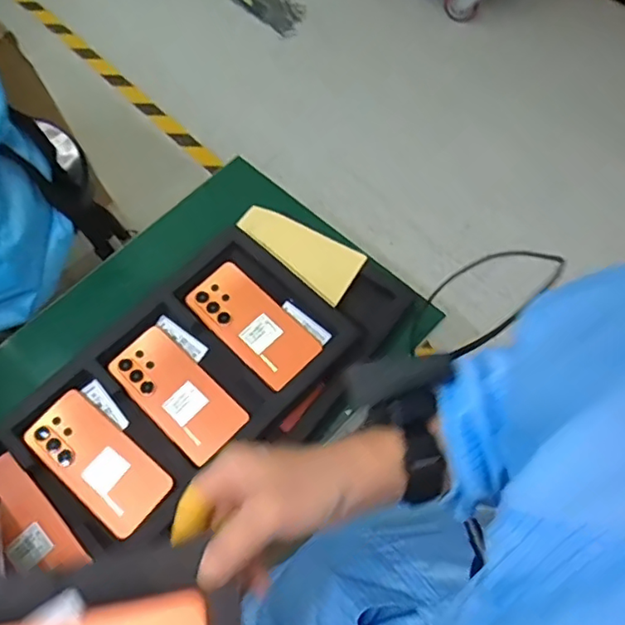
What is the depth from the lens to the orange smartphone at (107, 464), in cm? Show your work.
Edge pixels: (46, 410), (149, 513)
True span across the view ≈ 15.9 cm
Span in the image = √((149 - 46)² + (513 - 410)²) = 146 px
Focal length ≈ 580 px
Depth = focal length × true span / span in the image = 580 × 15.9 / 146 = 63.2 cm
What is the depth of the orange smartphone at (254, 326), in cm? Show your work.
Edge pixels: (205, 278), (301, 371)
True span across the view ≈ 15.9 cm
Span in the image = √((301 - 205)² + (371 - 278)²) = 134 px
Depth = focal length × true span / span in the image = 580 × 15.9 / 134 = 68.8 cm
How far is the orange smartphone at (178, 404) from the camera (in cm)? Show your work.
Edge pixels: (128, 346), (226, 444)
True span across the view ≈ 15.8 cm
Span in the image = √((226 - 128)² + (444 - 346)²) = 139 px
Depth = focal length × true span / span in the image = 580 × 15.8 / 139 = 65.9 cm
